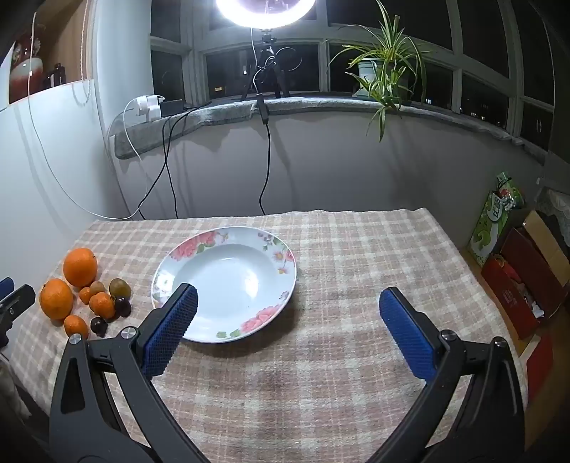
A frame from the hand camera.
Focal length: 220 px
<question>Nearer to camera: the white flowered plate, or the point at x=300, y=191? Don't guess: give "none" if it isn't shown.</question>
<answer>white flowered plate</answer>
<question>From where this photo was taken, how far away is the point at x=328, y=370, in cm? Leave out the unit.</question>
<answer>16.8</answer>
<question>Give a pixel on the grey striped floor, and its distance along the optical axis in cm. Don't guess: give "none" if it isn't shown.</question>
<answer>none</answer>
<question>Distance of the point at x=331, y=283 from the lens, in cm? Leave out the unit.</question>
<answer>26.2</answer>
